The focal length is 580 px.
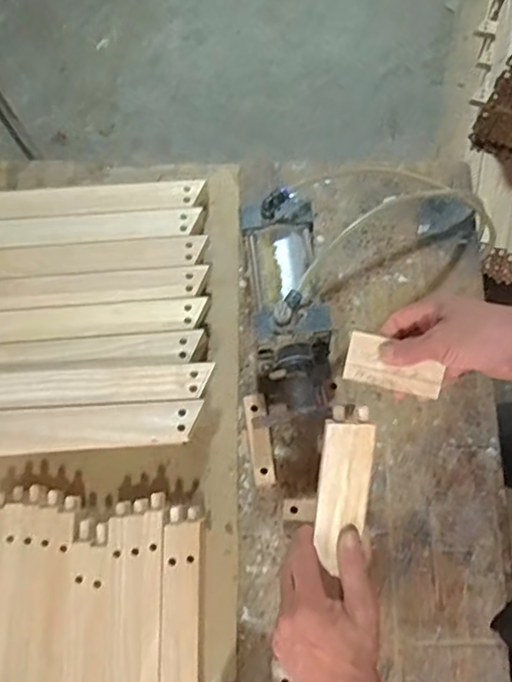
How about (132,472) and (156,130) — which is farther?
(156,130)

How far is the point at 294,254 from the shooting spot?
28.10 inches

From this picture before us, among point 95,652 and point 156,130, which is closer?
point 95,652

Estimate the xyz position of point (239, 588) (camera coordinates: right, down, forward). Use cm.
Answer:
(-1.9, 28.5, 67.4)

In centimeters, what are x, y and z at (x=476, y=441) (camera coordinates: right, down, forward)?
(27.7, 12.7, 71.5)

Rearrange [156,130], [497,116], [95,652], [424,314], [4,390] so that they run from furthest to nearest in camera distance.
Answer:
1. [156,130]
2. [497,116]
3. [4,390]
4. [95,652]
5. [424,314]

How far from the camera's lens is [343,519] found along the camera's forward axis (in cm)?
51.3

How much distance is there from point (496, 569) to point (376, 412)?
0.746ft

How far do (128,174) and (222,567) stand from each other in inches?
21.78

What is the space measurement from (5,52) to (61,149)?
0.349 meters

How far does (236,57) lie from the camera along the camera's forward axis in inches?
68.80

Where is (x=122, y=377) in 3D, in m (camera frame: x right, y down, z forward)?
(-0.158, 0.044, 0.704)

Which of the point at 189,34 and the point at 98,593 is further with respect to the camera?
the point at 189,34

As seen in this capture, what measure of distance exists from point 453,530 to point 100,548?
1.343ft

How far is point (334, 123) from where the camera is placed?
166.7cm

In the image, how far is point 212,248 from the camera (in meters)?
0.810

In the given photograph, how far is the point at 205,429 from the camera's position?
2.385ft

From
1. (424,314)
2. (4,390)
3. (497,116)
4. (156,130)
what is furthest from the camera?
(156,130)

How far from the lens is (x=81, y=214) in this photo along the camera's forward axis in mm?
794

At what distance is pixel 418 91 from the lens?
1704 mm

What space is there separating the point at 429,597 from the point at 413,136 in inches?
55.17

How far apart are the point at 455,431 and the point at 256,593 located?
1.018ft

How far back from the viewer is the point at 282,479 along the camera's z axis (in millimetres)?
711
